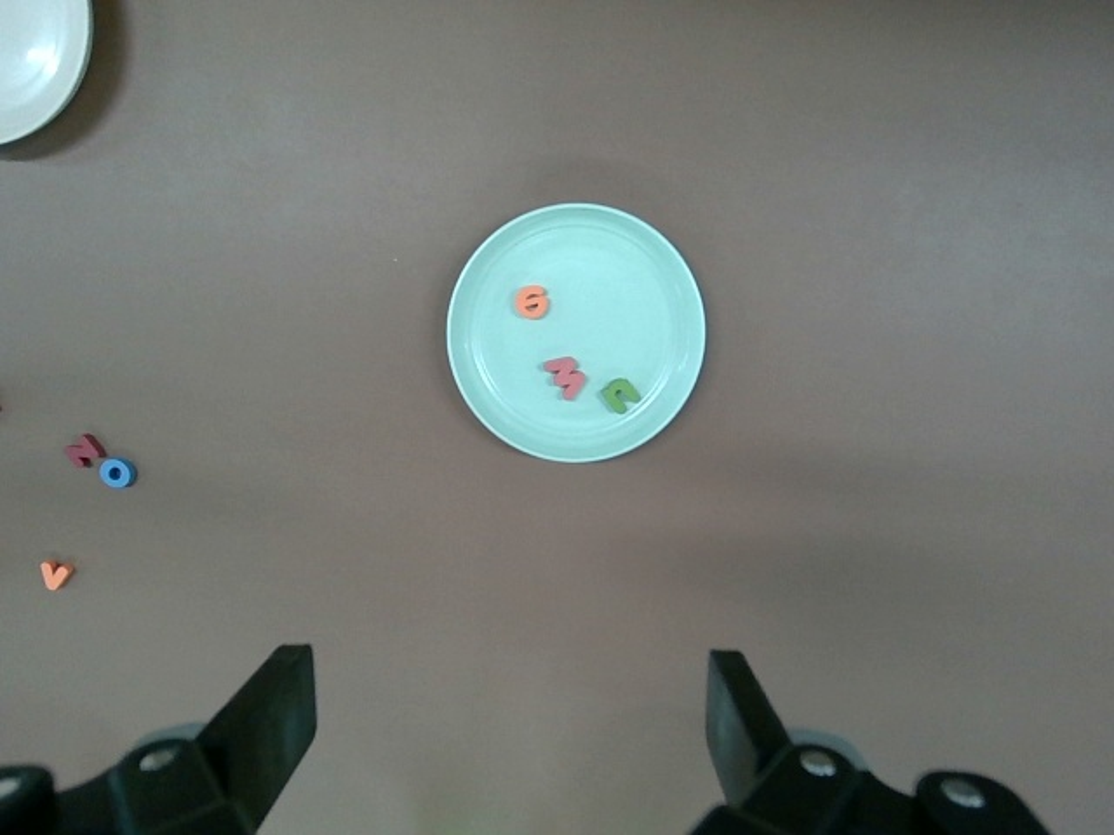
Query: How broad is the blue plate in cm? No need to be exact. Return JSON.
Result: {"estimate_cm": 20}
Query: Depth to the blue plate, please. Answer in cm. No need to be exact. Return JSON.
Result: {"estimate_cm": 53}
